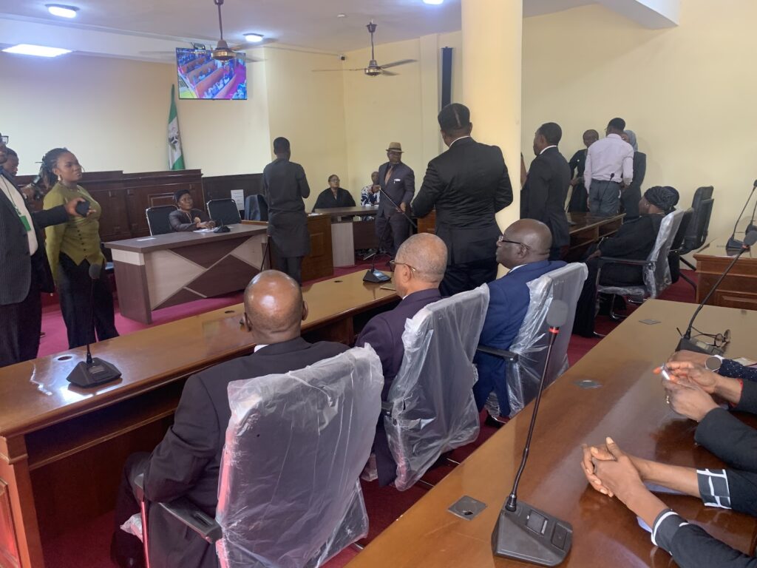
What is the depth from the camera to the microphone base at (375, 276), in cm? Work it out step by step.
Opposite edges: (363, 277), (391, 278)
Physical size parallel to the image plane ≈ 16.5 cm
Apparent size = √((391 - 363)² + (278 - 277)²) = 28 px
Focal length ≈ 550 px
Distance from the camera = focal length × physical size / apparent size = 550 × 16.5 / 28 = 324.1 cm
